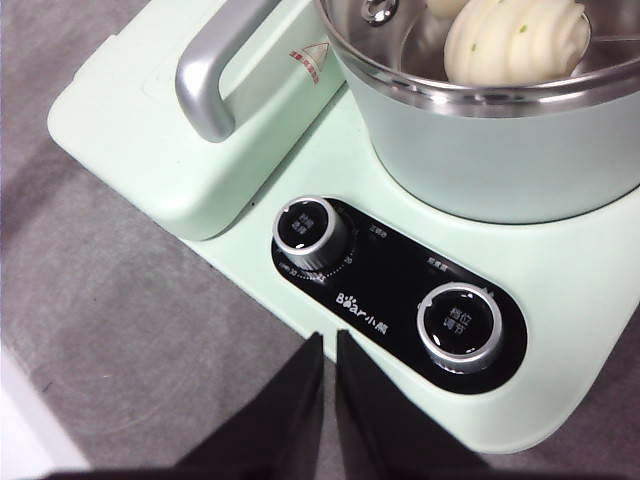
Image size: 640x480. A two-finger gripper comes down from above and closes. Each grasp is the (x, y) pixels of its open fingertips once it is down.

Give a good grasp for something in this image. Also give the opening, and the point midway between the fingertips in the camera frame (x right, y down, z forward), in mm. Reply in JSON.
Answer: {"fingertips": [[278, 195], [358, 285]], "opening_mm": 72, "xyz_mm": [-7, -1, 230]}

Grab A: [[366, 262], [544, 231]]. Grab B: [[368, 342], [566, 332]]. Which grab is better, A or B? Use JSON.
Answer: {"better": "B", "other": "misses"}

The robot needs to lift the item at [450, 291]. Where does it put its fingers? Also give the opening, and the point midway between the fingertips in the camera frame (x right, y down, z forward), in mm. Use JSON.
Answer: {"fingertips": [[397, 339], [529, 326]], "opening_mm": 54, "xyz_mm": [56, 40, 190]}

